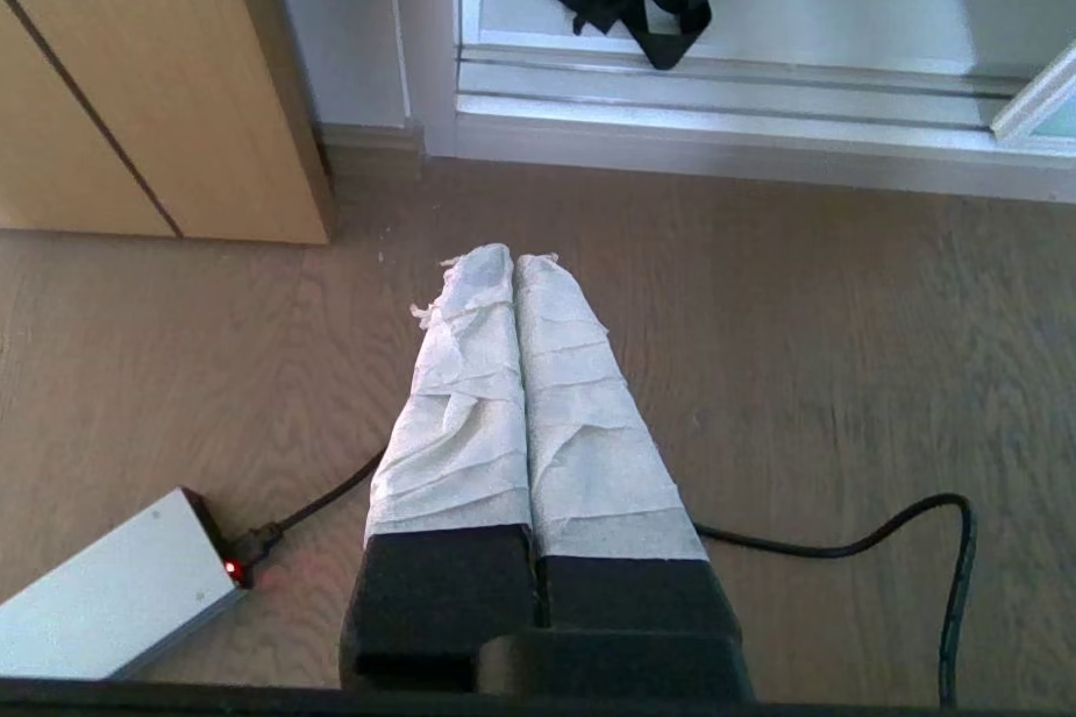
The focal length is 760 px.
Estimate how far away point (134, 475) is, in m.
0.70
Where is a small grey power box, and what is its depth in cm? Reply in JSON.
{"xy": [95, 607], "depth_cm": 60.8}
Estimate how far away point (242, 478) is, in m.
0.70
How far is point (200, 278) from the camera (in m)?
0.78
